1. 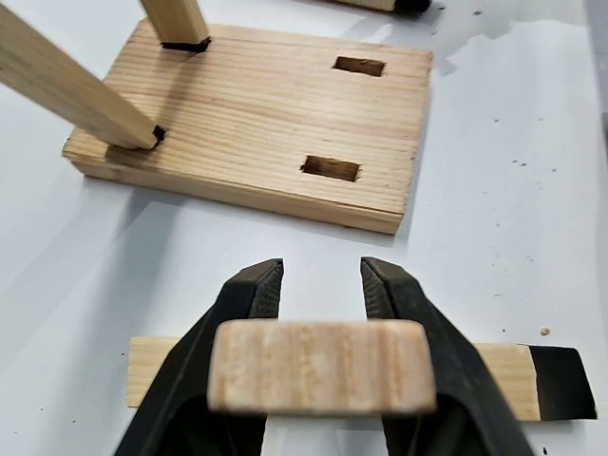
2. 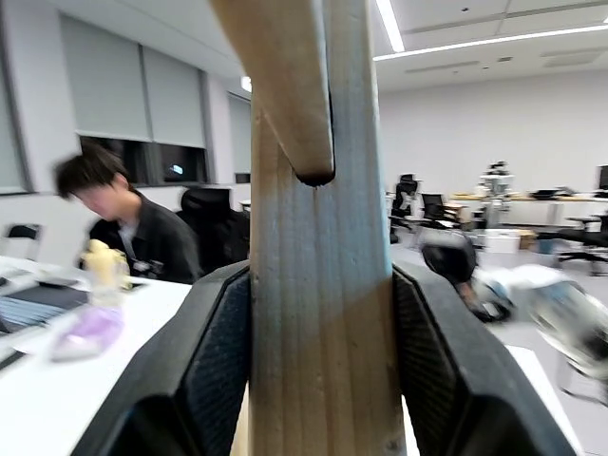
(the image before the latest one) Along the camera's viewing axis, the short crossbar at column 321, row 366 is 5.2cm out.
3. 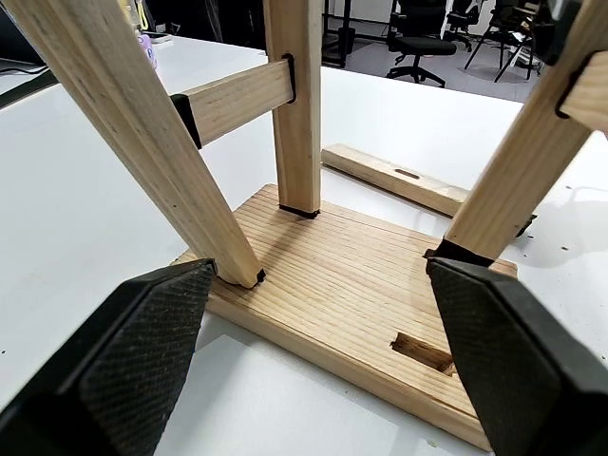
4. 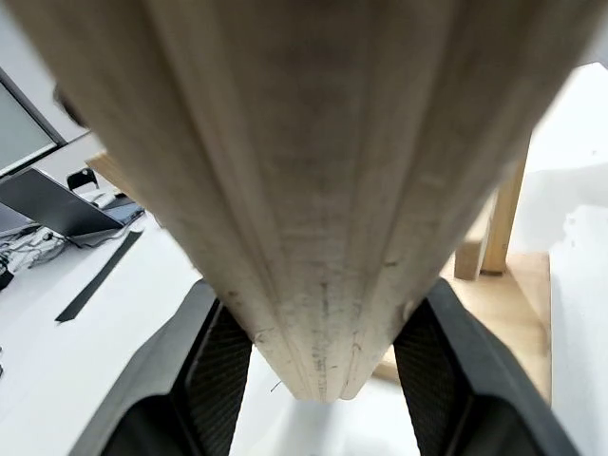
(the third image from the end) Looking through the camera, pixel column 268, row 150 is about 8.4cm away.
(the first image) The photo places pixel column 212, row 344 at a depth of 6.2cm.
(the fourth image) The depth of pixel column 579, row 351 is 20.5cm.
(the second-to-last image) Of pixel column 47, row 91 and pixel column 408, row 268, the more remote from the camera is pixel column 47, row 91.
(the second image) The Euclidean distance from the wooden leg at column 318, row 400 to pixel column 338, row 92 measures 8.7cm.
